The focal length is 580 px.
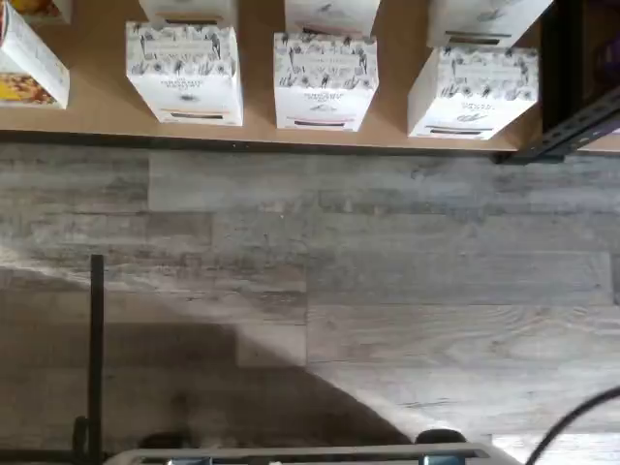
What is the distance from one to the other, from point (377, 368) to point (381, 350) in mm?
28

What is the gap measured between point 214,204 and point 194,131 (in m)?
0.12

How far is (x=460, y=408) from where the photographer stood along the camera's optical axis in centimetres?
89.8

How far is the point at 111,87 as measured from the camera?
84.7cm

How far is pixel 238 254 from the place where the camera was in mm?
904

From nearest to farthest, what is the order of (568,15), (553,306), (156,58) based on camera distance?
(156,58), (568,15), (553,306)

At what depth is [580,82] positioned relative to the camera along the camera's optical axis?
0.80 m

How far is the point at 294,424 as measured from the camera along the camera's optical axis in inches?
34.77

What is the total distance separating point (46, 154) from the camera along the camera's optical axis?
90.0 centimetres

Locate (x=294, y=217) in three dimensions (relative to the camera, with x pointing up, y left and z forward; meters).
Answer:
(0.040, 0.037, 0.915)

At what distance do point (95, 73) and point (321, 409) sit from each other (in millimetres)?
595

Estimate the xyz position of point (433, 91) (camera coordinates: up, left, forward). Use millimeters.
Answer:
(181, -137, 699)

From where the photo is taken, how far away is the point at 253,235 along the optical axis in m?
0.91

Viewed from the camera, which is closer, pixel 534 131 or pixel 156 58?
pixel 156 58

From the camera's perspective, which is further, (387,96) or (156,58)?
(387,96)

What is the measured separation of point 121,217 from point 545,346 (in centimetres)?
68.7

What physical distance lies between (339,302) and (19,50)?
54.2cm

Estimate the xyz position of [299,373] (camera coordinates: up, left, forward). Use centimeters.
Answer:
(-19.9, 2.8, 89.0)

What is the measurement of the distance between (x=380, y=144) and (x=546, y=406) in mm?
477

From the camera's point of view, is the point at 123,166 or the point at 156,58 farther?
the point at 123,166

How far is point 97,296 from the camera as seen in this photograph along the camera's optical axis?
2.903ft

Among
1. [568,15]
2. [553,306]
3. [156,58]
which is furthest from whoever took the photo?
[553,306]

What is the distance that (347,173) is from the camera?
0.93 metres
